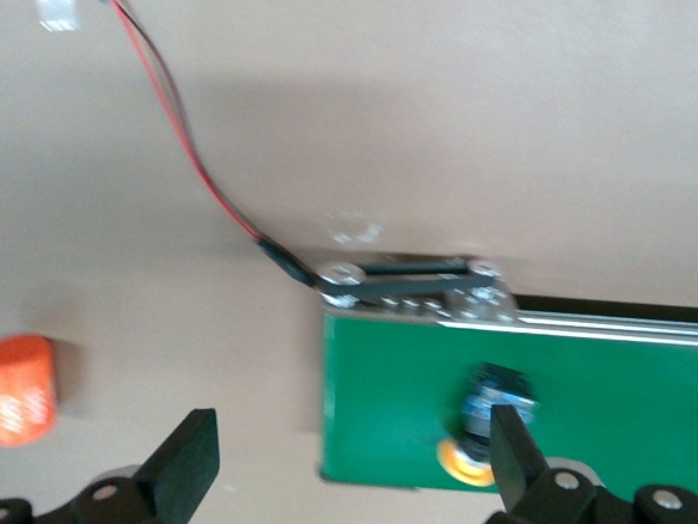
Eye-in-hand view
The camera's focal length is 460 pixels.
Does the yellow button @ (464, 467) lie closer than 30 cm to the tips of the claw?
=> yes
